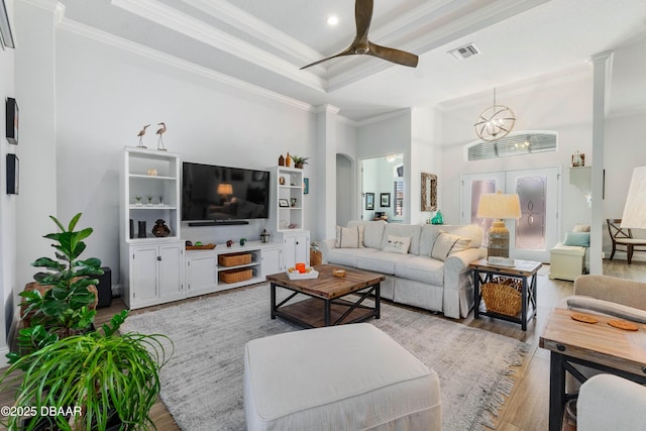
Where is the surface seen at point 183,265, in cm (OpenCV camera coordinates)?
(-181, 65, 375)

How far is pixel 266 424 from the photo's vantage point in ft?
3.47

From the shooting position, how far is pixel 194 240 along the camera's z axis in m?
4.38

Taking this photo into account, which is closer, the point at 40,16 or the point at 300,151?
the point at 40,16

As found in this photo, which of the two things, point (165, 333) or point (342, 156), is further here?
point (342, 156)

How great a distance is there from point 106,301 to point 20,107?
215 cm

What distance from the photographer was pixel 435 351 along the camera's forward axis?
2.39 m

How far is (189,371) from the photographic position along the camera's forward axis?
6.91 ft

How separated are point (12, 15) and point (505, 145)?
7794 millimetres

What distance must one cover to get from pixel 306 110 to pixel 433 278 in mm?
4262

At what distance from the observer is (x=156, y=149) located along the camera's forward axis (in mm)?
3812

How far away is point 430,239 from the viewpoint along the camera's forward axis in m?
3.83

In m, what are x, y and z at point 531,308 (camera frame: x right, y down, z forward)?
(2.24, 1.00, 3.11)

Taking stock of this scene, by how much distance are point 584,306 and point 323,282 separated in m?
1.93

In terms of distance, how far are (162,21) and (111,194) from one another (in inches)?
84.4

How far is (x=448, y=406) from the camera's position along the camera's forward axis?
175 centimetres

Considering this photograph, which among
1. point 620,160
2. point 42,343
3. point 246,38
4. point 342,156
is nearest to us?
point 42,343

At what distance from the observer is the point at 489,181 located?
653 centimetres

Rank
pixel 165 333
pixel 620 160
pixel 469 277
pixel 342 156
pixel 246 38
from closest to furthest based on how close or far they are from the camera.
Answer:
pixel 165 333 < pixel 469 277 < pixel 246 38 < pixel 620 160 < pixel 342 156

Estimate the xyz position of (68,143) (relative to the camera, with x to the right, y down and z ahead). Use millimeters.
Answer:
(-2945, -828, 3346)

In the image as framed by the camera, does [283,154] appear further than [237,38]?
Yes

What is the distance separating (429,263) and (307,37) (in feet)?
11.5

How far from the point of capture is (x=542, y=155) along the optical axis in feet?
19.2
